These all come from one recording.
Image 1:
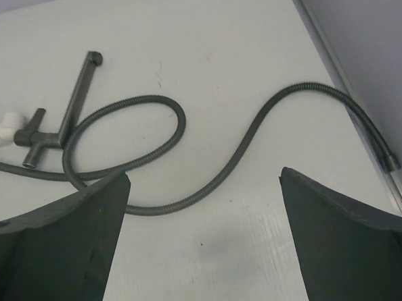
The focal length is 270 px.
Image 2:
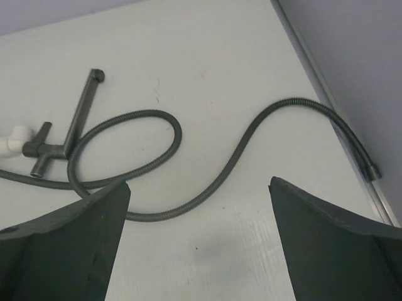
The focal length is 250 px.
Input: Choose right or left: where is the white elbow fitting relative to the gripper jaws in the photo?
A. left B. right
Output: A
